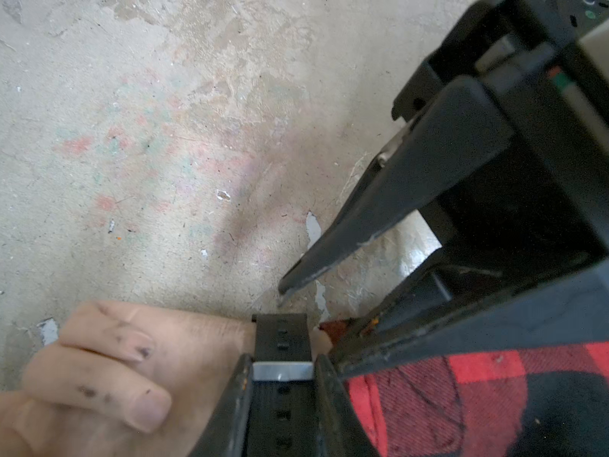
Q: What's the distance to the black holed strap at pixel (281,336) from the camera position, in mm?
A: 101mm or so.
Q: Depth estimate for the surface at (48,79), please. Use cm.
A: Roughly 17.2cm from the viewpoint.
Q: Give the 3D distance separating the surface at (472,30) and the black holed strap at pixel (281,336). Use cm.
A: Around 11.4cm, point to point.
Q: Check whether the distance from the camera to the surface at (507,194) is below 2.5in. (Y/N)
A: N.
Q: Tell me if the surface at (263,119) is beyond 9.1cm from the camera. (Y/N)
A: Y.
